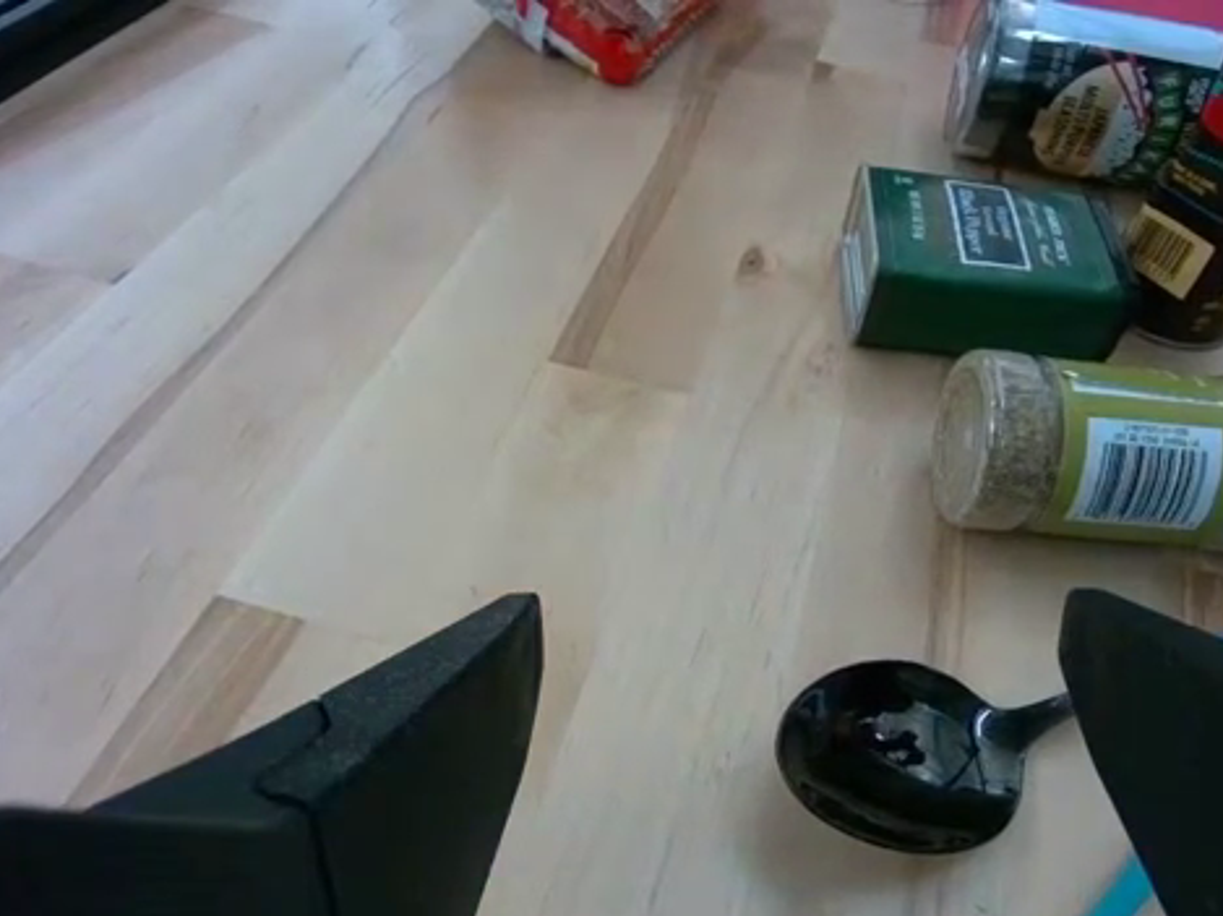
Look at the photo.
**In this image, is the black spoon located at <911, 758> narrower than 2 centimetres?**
no

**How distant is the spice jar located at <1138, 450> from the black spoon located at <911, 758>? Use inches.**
about 3.6 inches

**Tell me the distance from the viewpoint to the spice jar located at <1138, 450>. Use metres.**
about 0.195 metres

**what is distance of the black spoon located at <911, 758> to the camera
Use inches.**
about 6.3 inches

